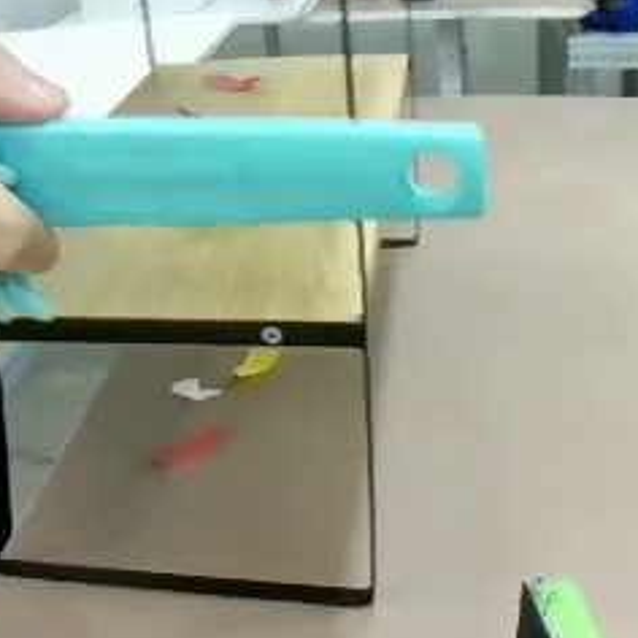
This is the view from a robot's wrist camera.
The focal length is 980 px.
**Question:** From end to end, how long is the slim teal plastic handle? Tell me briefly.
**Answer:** About 0.12 m, I think.

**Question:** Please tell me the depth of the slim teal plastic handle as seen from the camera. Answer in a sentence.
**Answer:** Its depth is about 0.25 m.

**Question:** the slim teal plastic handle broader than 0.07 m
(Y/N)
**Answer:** N

